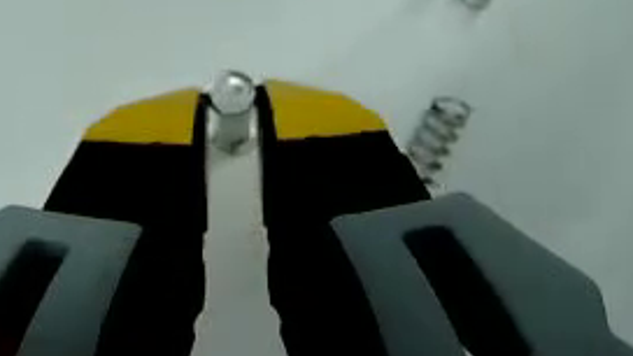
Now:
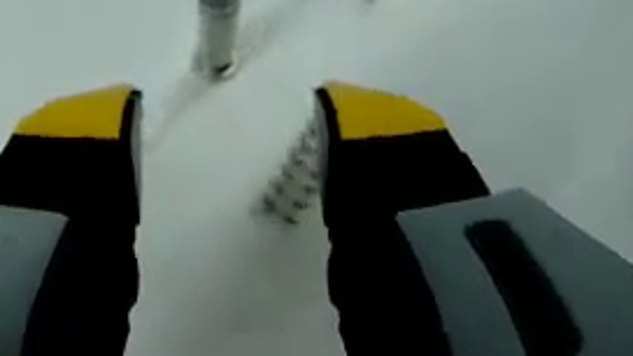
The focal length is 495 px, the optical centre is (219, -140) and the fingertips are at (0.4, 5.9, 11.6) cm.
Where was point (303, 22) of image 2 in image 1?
[413, 32]
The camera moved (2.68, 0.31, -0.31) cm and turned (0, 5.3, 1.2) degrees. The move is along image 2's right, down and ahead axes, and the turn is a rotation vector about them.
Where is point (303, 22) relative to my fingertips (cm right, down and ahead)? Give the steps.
Match in image 1: (413, 32)
Lens distortion: too large to triangulate
Estimated depth ≈ 18.2 cm
Right of the camera ≈ 3.3 cm
Down from the camera ≈ 6.3 cm
From the fingertips = (right, down, depth) − fingertips = (3.3, 6.3, 18.2) − (0.4, 5.9, 11.6) = (2.9, 0.4, 6.6) cm
Between the fingers? no
